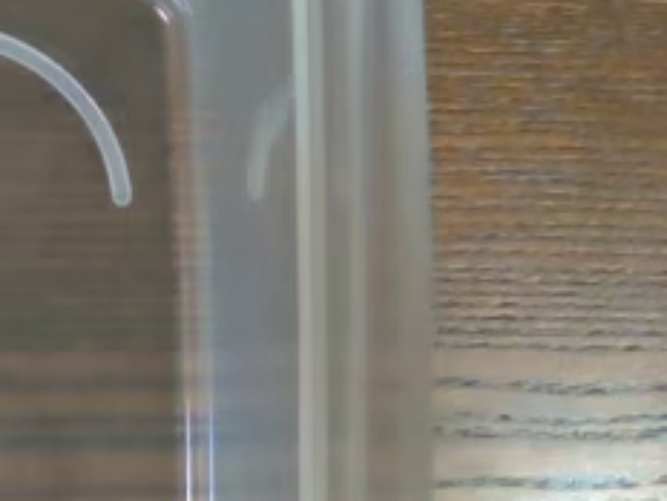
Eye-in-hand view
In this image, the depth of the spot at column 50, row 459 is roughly 0.166 metres.
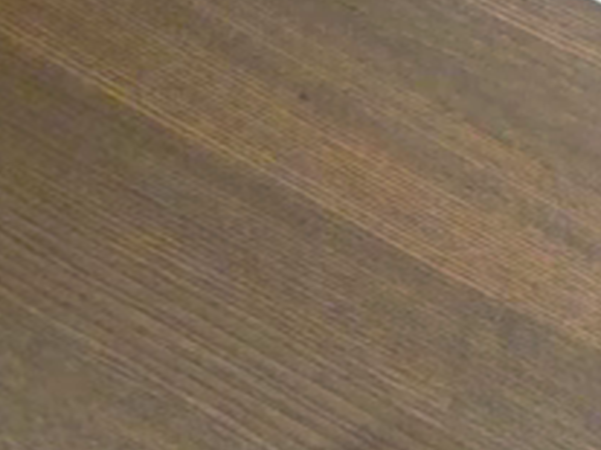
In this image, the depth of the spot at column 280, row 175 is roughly 0.422 metres.
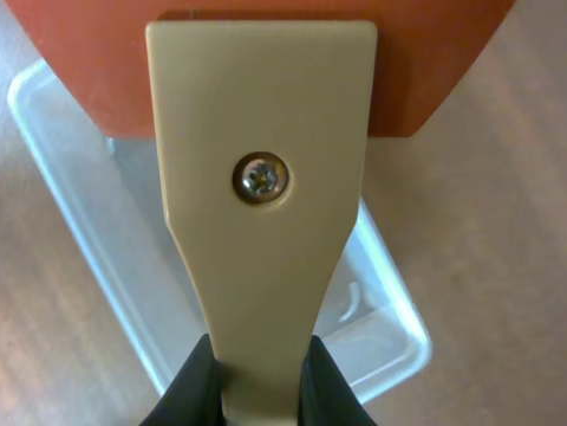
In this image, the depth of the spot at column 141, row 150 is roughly 0.360 metres.
